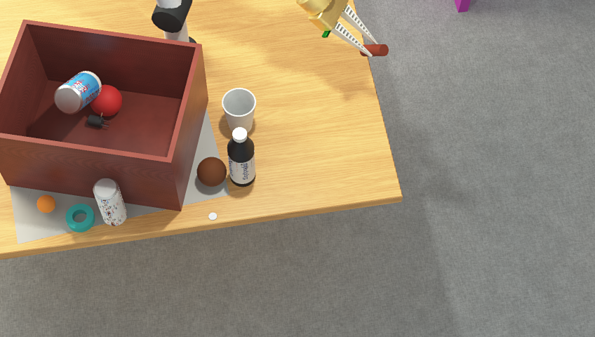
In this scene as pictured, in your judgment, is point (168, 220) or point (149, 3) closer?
point (168, 220)

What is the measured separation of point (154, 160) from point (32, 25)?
0.447 m

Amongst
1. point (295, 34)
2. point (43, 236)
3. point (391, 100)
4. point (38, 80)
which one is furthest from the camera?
point (391, 100)

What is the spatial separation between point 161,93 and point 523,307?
1204mm

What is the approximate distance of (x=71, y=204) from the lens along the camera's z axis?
81.77 inches

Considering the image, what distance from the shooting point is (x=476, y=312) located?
8.658ft

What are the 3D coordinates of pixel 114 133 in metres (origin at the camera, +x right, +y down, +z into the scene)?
(-0.426, -0.082, 2.166)

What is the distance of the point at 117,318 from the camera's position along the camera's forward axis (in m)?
2.614

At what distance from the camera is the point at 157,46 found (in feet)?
6.700

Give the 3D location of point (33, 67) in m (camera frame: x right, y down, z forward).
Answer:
(-0.601, -0.231, 2.125)

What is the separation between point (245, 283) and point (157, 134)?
672 mm

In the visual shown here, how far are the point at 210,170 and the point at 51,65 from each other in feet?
1.540

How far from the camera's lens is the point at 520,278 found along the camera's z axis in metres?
2.692

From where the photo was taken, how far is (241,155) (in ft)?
6.524

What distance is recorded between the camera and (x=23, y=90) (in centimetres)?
208.6

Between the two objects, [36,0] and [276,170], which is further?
[36,0]

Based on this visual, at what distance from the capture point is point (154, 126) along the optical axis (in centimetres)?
217.6
